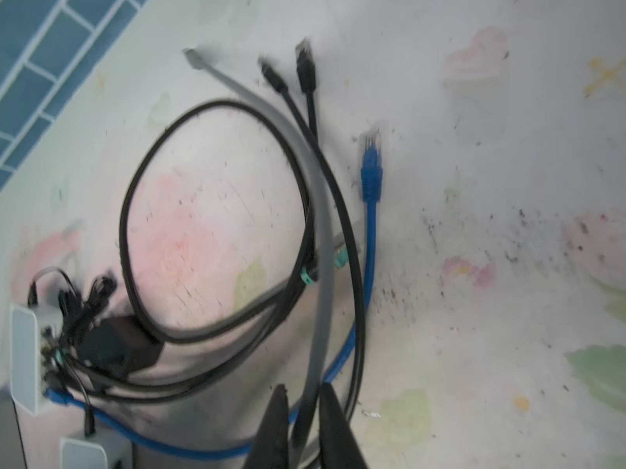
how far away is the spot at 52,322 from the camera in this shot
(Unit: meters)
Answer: 0.267 m
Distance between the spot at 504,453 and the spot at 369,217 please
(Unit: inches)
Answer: 5.7 in
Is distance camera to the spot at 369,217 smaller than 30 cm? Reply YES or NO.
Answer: YES
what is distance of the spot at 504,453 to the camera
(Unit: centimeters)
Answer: 14.5 cm
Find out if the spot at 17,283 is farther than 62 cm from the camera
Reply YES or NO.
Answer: NO
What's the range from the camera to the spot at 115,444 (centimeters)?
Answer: 21.8 cm
